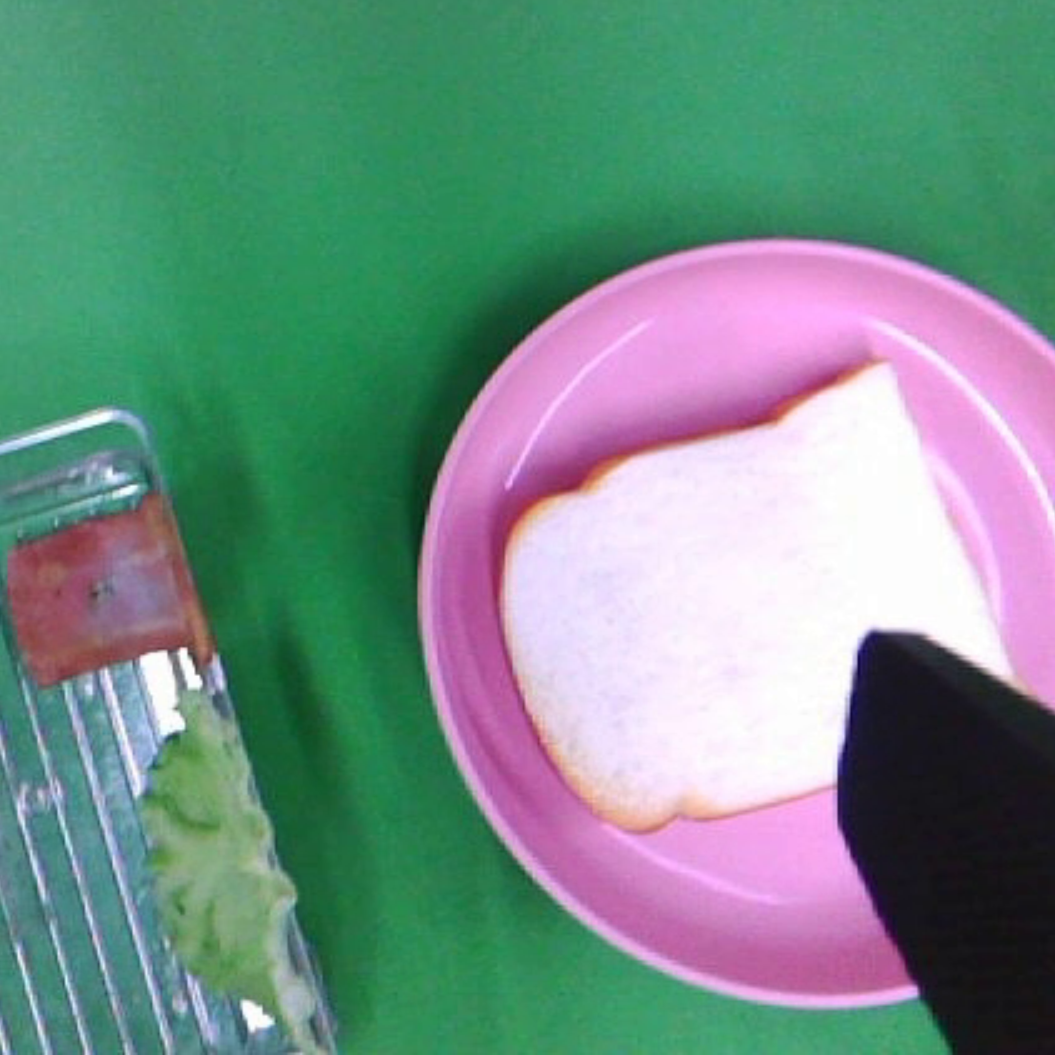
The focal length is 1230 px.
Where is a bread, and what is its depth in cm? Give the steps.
Location: (691, 598)
Edges: (522, 698), (955, 535)
Span in pixels = √((955 - 522)² + (698 - 535)²) = 463 px
Actual span ≈ 12.8 cm
Distance from the camera = focal length × actual span / span in pixels = 1230 × 12.8 / 463 = 34.0 cm
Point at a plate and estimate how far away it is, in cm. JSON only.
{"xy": [691, 343], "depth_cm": 36.8}
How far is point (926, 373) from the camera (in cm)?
36.3
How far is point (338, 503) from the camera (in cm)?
37.0
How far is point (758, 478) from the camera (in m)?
0.343
